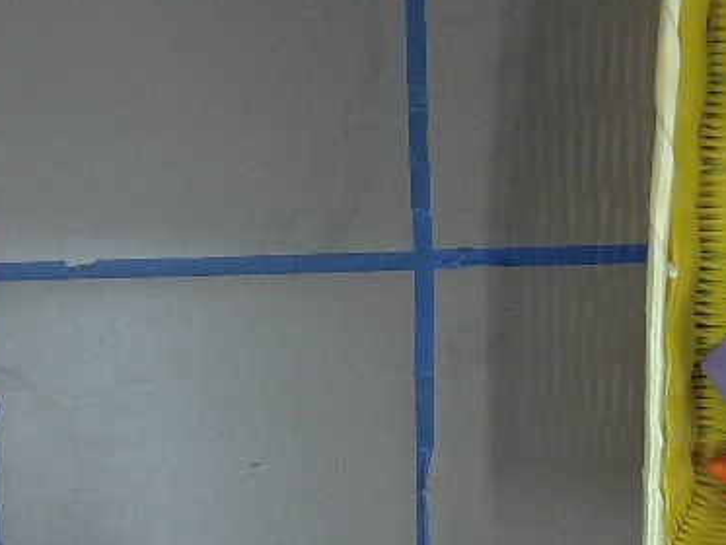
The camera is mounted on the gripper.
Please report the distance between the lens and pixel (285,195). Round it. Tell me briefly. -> Roughly 47 centimetres.
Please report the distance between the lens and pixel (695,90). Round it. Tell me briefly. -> Roughly 43 centimetres.
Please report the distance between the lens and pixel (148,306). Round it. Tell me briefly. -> Roughly 48 centimetres.
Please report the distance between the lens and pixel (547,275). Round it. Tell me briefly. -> Roughly 47 centimetres.
